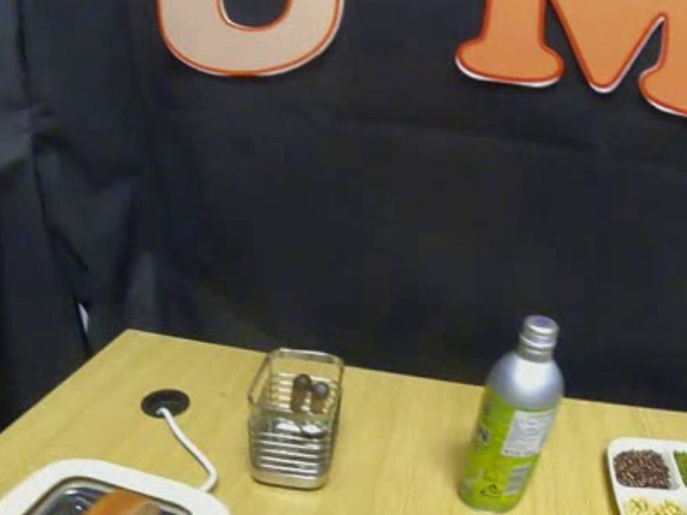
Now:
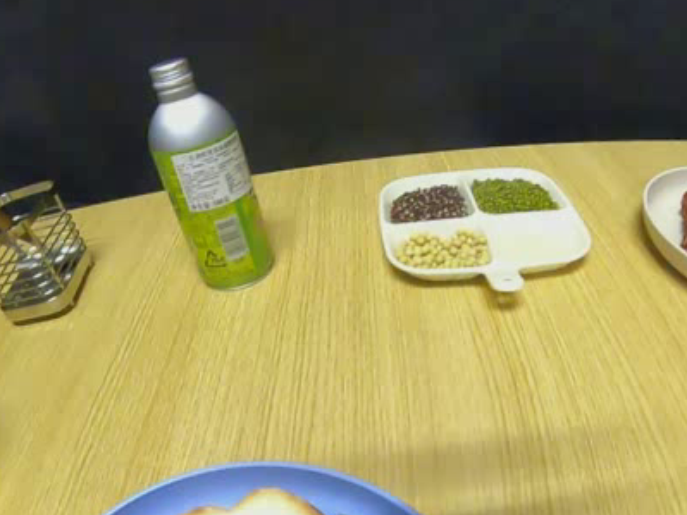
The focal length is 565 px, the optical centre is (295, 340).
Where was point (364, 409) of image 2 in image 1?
out of view
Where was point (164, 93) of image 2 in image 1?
[527, 350]
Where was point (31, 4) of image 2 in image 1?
[308, 122]
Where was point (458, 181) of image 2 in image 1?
[663, 450]
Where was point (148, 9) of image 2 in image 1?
[423, 179]
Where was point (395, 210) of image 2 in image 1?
[618, 470]
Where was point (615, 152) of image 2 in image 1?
out of view
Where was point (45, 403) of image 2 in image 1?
out of view
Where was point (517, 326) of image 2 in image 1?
out of view
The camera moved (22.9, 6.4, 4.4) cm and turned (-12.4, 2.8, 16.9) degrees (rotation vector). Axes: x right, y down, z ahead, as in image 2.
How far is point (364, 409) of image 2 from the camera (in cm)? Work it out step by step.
In image 1: out of view, so can't triangulate
Depth by eye ≈ 33.0 cm
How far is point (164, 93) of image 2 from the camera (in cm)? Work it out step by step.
In image 1: (527, 350)
Lens distortion: too large to triangulate
Depth by eye ≈ 35.1 cm
